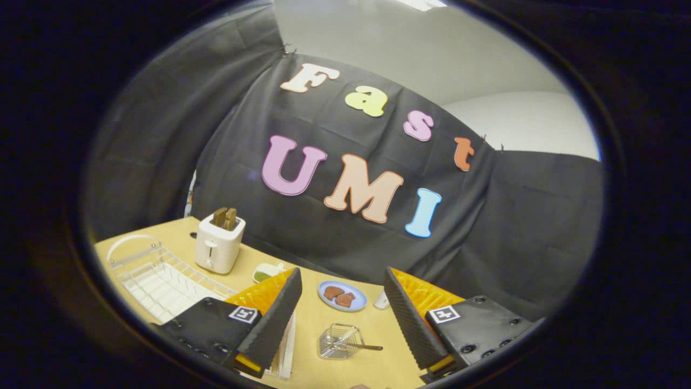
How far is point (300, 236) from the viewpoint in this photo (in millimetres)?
886

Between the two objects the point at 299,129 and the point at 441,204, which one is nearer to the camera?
the point at 299,129

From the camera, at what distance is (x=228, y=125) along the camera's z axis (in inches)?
31.58

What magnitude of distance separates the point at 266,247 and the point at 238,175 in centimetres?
47.3

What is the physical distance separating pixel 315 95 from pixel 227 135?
1.991 feet

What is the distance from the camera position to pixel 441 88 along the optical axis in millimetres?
1898

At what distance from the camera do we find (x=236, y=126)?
31.96 inches

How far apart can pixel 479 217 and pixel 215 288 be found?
1.50 metres

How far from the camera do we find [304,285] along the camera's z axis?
0.61 metres

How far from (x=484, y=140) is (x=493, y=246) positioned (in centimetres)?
102.5

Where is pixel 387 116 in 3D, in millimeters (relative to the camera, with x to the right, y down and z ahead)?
(246, -610, 967)

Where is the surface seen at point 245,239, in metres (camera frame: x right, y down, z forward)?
(-0.569, 0.237, 0.841)

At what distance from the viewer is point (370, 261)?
0.92 meters

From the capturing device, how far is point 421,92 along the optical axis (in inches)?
85.14

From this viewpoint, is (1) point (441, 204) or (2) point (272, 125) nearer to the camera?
(2) point (272, 125)

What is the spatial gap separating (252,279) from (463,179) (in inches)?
54.21

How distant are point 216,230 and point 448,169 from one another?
1284 millimetres

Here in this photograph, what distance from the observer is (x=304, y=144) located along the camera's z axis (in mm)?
888

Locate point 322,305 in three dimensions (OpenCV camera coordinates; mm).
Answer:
(-90, 416, 514)

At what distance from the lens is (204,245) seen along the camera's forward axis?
390 millimetres

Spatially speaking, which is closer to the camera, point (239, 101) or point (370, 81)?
point (239, 101)
